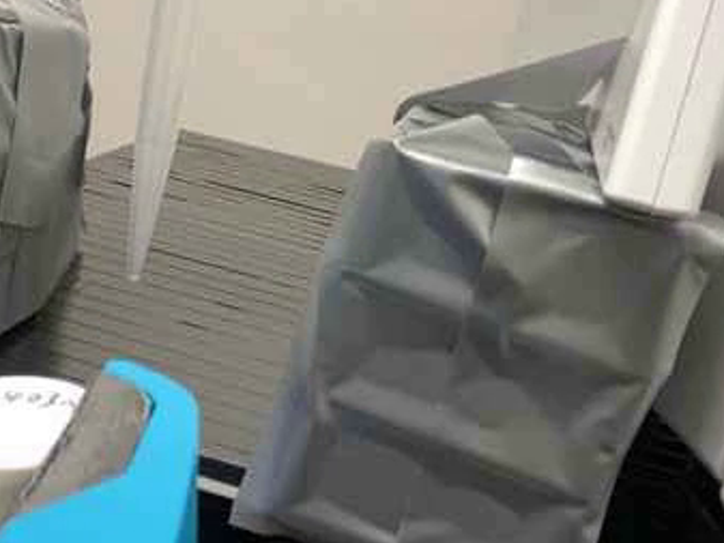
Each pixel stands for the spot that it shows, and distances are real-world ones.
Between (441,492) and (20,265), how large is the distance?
174 mm

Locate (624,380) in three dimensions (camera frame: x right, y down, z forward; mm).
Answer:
(62, 26, 230)

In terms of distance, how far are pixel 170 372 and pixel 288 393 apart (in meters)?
0.104

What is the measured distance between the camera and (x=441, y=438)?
243 mm

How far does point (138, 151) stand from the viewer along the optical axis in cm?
23.3

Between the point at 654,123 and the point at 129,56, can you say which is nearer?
the point at 654,123

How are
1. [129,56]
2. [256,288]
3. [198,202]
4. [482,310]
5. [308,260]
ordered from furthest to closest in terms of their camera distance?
[129,56] → [198,202] → [308,260] → [256,288] → [482,310]

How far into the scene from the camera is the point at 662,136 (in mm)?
209

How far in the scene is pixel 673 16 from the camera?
21.0 centimetres

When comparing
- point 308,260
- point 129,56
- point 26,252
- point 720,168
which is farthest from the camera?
point 129,56

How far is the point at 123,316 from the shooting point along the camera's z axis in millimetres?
379

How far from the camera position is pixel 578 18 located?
413 millimetres

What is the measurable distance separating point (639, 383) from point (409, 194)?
0.232 feet

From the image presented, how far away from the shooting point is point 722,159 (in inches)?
11.28

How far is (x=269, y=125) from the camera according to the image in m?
0.800

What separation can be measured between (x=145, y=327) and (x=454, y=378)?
0.579 ft

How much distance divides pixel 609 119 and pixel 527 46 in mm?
272

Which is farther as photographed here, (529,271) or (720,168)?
(720,168)

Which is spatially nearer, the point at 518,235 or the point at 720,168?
the point at 518,235

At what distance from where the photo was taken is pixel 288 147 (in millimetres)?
802

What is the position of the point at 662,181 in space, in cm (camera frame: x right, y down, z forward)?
(6.3, -1.9, 20.9)

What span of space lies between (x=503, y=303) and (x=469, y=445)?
40 mm

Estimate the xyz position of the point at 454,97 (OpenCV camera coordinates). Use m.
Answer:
(0.026, -0.051, 0.280)
